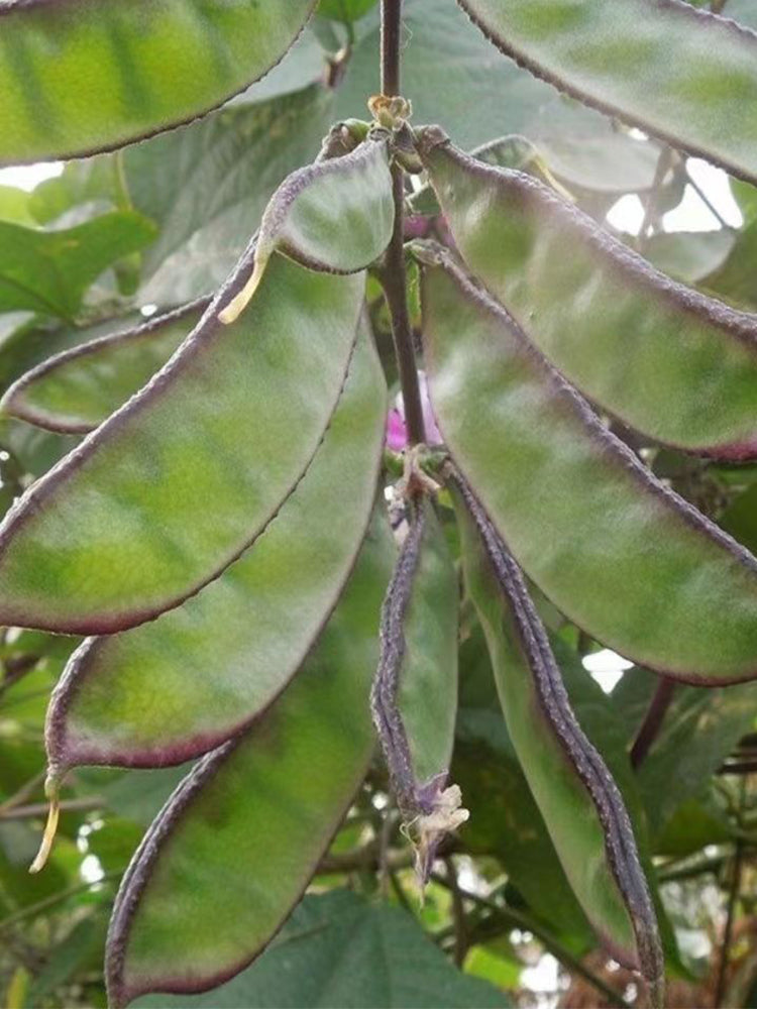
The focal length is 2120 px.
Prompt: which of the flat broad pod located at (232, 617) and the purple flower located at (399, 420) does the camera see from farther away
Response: the purple flower

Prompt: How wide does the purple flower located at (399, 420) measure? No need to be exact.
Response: about 1 cm

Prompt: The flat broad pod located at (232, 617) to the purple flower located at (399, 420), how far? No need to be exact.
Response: about 11 cm

